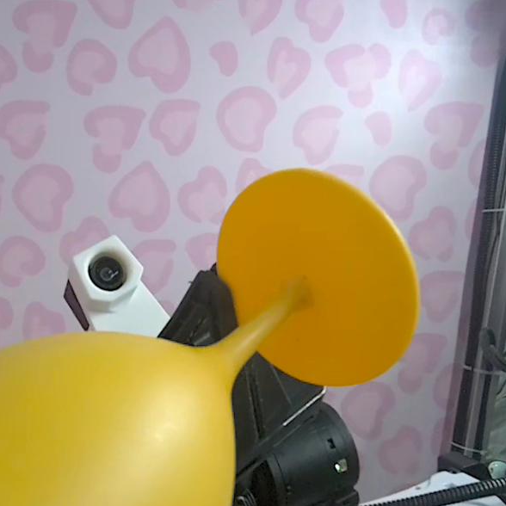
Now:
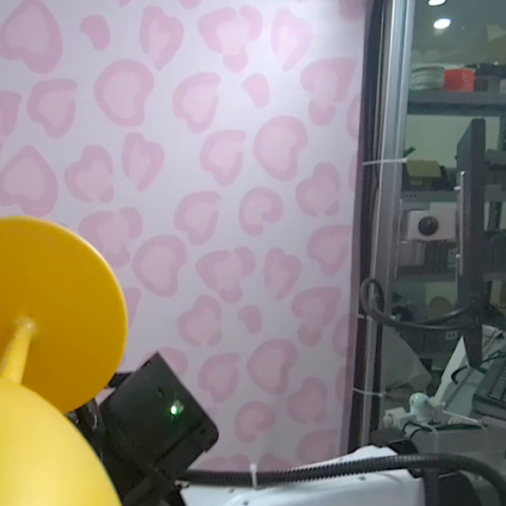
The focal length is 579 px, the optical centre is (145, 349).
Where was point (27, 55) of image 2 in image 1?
[156, 74]
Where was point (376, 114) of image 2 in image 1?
[502, 162]
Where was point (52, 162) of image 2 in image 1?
[168, 179]
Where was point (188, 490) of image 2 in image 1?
moved
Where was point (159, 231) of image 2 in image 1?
hidden
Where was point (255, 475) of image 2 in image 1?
moved
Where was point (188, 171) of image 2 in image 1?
hidden
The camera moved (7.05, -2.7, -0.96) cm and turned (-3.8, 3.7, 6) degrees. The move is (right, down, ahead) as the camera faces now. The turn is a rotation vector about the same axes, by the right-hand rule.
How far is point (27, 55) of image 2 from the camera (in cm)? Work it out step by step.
In image 1: (156, 74)
Lens distortion: small, but non-square pixels can throw off triangulation
Estimated depth ≈ 65.3 cm
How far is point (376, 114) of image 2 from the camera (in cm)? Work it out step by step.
In image 1: (502, 162)
Lens distortion: small, but non-square pixels can throw off triangulation
Estimated depth ≈ 70.4 cm
